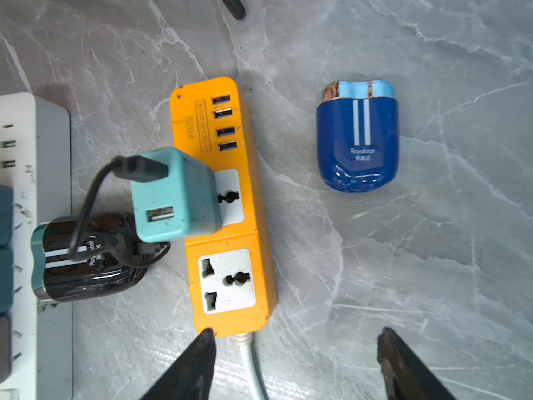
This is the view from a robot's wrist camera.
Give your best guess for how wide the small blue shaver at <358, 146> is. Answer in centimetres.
5.4 centimetres
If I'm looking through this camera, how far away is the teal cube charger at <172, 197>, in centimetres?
11.0 centimetres
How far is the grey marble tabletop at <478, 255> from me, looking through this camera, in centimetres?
17.2 centimetres
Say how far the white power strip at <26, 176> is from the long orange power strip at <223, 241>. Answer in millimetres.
156 millimetres
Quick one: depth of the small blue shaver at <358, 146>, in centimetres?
15.2 centimetres
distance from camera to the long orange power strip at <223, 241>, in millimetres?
153 millimetres
